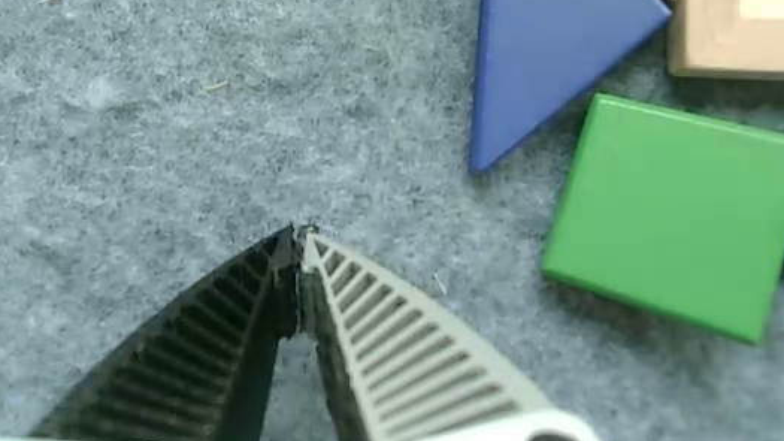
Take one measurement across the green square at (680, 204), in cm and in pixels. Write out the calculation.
Physical span ~ 3.4 cm
Endpoints: (649, 306), (707, 118)
Apparent span = sqrt((707 - 649)**2 + (306 - 118)**2) = 197 px
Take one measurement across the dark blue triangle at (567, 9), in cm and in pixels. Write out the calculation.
Physical span ~ 3.3 cm
Endpoints: (481, 3), (667, 17)
Apparent span = sqrt((667 - 481)**2 + (17 - 3)**2) = 187 px
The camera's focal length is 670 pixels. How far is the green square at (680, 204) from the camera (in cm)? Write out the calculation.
Distance = focal length * physical span / apparent span = 670 * 3.4 / 197 = 11.6 cm
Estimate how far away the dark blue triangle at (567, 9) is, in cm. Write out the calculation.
Distance = focal length * physical span / apparent span = 670 * 3.3 / 187 = 11.8 cm
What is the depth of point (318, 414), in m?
0.132
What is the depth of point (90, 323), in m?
0.137
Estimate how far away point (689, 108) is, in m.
0.130
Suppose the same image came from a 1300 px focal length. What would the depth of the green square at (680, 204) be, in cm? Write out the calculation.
Distance = focal length * physical span / apparent span = 1300 * 3.4 / 197 = 22.4 cm
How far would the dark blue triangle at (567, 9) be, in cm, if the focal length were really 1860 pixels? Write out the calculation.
Distance = focal length * physical span / apparent span = 1860 * 3.3 / 187 = 32.8 cm
